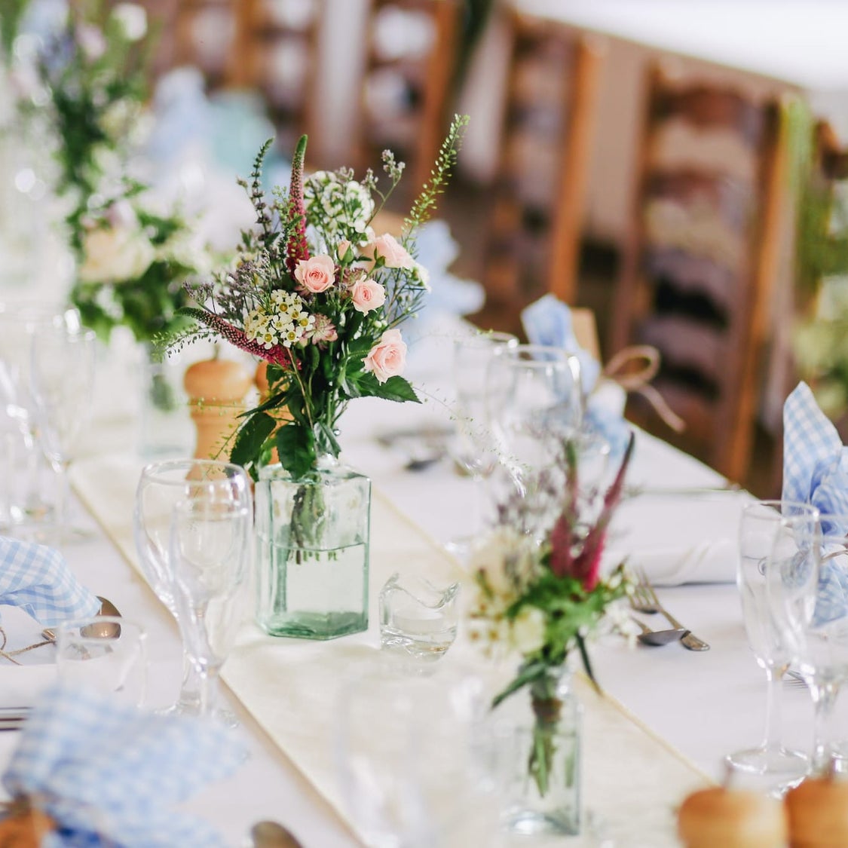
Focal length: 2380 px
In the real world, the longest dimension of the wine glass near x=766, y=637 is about 0.2 metres.
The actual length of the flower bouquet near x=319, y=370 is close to 0.4 metres.
